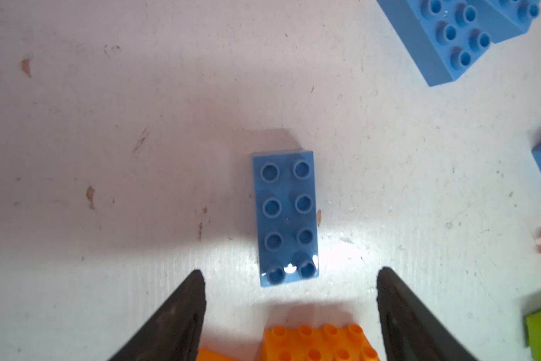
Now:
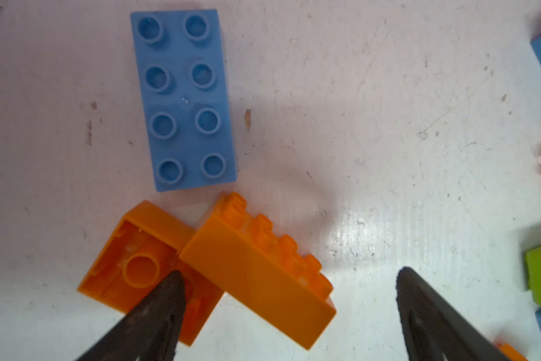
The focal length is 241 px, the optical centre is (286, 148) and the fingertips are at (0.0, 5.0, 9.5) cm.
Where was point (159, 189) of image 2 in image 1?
[263, 285]
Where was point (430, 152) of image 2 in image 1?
[454, 238]
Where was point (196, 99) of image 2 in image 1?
[298, 221]
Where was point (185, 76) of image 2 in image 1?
[292, 205]
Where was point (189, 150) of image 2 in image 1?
[290, 258]
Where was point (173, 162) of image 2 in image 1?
[279, 268]
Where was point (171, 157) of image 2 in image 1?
[278, 265]
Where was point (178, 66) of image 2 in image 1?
[287, 197]
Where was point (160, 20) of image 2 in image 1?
[278, 166]
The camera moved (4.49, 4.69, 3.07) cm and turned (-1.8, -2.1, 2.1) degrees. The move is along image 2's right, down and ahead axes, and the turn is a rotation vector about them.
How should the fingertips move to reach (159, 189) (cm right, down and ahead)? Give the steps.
In image 1: (263, 285)
Lens distortion: small
Corrected for the turn = (263, 285) rotated by (1.8, 2.1, -2.1) degrees = (277, 275)
Parallax in x = 277 - 159 = 118 px
Pixels from centre = 277 - 286 = -9 px
Depth = (focal length × move right - pixels from centre × move ahead) / parallax = (241 × 4.49 - (-9) × 3.07) / 118 = (1082.09 - (-27.63)) / 118 = 1109.72 / 118 = 9.4 cm
Right of the camera = (x - centre x) × depth / focal length = (159 - 286) × 9.4 / 241 = -5.0 cm
Down from the camera = (y - centre y) × depth / focal length = (189 - 148) × 9.4 / 241 = 1.6 cm
From the fingertips = (right, down, depth) - fingertips = (-5.0, 1.6, 9.4) - (0.0, 5.0, 9.5) = (-5.0, -3.4, -0.1) cm
Would closing now pinch that exact spot? no
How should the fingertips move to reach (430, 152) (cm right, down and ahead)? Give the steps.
In image 1: (454, 238)
Lens distortion: small, but non-square pixels can throw off triangulation
Depth by eye ≈ 13.3 cm
Right of the camera = (x - centre x) × depth / focal length = (430 - 286) × 13.3 / 241 = 7.9 cm
Down from the camera = (y - centre y) × depth / focal length = (152 - 148) × 13.3 / 241 = 0.2 cm
From the fingertips = (right, down, depth) - fingertips = (7.9, 0.2, 13.3) - (0.0, 5.0, 9.5) = (7.9, -4.8, 3.8) cm
Would closing now pinch that exact spot? no
